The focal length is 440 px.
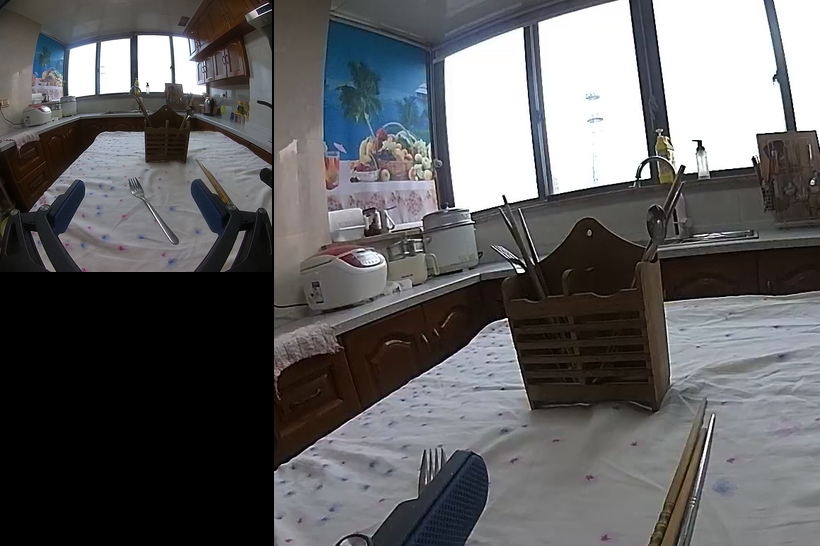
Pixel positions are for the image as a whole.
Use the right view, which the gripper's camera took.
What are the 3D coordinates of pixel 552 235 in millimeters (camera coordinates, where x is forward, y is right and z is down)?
(2293, 25, -194)

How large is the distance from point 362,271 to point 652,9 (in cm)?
186.8

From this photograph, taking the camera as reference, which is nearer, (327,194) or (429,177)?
(327,194)

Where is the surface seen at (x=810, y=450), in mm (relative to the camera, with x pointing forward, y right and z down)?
(251, 184, 127)

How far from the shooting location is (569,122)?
228.8 cm

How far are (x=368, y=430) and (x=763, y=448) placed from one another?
0.427 m

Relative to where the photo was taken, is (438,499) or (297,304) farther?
(297,304)

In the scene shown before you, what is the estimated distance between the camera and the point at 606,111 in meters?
2.188

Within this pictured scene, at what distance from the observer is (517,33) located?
7.650 ft

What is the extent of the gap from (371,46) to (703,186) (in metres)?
1.960

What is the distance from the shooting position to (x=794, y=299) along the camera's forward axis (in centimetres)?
62.0

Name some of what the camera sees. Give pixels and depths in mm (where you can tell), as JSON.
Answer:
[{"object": "wooden utensil holder", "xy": [590, 331], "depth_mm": 403}, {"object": "spoon", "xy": [655, 225]}]

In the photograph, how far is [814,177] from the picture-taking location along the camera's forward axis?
4.818ft

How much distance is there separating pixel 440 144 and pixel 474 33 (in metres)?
0.721

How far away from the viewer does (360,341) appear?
120.5 centimetres

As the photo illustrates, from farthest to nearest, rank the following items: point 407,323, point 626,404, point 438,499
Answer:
point 407,323 → point 626,404 → point 438,499

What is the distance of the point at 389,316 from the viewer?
1322 mm

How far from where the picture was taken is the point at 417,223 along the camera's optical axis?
240.3cm
